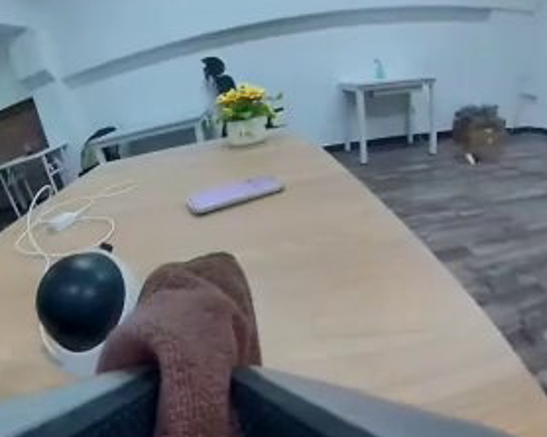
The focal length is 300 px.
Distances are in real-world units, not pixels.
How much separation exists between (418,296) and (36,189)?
4.147m

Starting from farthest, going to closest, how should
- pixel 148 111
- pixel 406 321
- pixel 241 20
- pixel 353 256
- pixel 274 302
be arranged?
pixel 148 111
pixel 241 20
pixel 353 256
pixel 274 302
pixel 406 321

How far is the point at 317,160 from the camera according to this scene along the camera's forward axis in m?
0.631

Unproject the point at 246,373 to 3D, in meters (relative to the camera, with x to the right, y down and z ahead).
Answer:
(-0.007, 0.046, 0.083)

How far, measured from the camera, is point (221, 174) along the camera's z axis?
64.1cm

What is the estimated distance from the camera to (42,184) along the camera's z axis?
296.4cm

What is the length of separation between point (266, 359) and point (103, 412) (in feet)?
0.538

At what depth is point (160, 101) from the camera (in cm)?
291.2

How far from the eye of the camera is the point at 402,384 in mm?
180

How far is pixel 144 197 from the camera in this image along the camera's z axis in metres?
0.583

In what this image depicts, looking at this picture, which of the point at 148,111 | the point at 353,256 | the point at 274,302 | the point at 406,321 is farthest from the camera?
the point at 148,111

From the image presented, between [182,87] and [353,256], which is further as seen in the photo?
[182,87]

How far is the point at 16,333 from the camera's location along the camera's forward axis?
0.768ft

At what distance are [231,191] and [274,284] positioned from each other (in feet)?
0.809

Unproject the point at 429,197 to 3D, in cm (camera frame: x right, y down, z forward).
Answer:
(109.4, -14.0, 204.3)

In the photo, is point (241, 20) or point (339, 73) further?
point (339, 73)

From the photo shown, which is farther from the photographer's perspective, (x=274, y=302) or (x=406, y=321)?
(x=274, y=302)

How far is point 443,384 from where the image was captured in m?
0.175

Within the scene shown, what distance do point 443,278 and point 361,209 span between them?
6.31 inches

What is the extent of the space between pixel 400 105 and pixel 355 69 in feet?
2.047

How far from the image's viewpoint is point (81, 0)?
7.283 ft

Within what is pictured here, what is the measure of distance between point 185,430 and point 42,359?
24.1cm

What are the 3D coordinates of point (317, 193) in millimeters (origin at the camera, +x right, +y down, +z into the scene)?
(70, -38, 473)
